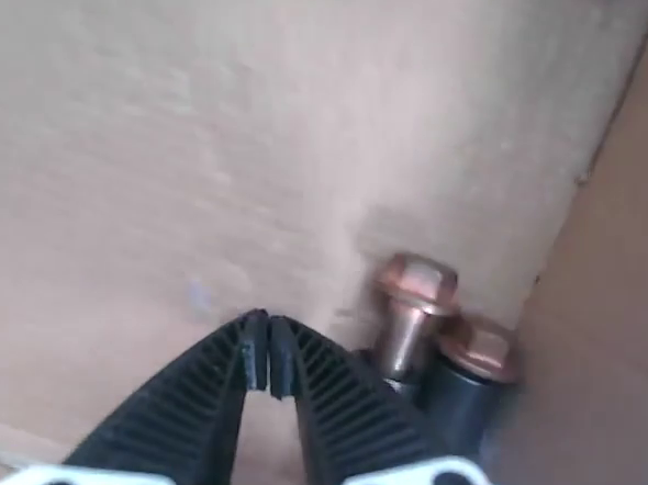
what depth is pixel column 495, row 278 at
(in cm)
13.3
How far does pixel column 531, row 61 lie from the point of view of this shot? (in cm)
12.4
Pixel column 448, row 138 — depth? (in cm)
12.7
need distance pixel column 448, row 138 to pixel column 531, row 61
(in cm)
2.7
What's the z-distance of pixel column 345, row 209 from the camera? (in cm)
13.0
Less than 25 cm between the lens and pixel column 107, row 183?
Yes.
